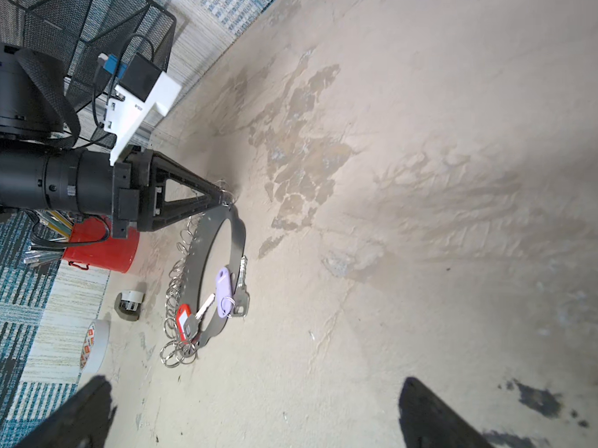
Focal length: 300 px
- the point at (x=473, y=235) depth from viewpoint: 0.160 m.
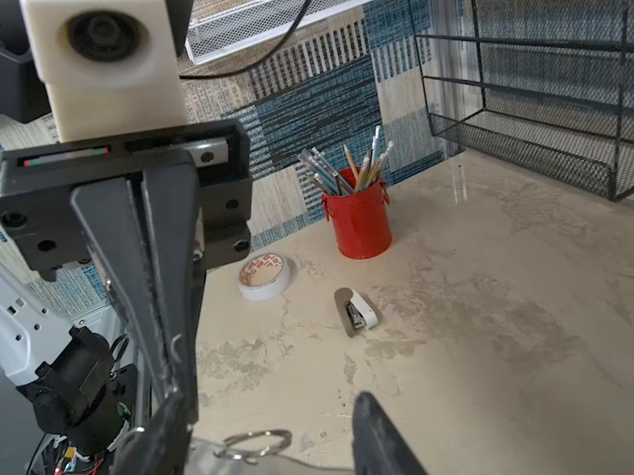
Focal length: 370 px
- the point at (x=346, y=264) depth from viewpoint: 0.627 m.
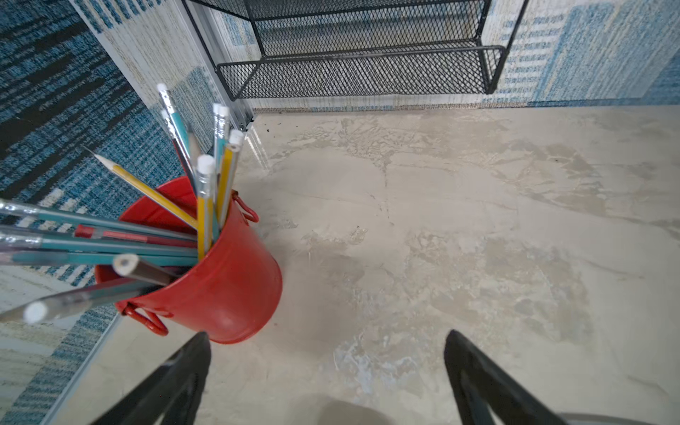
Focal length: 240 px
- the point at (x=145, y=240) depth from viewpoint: 0.147 m.
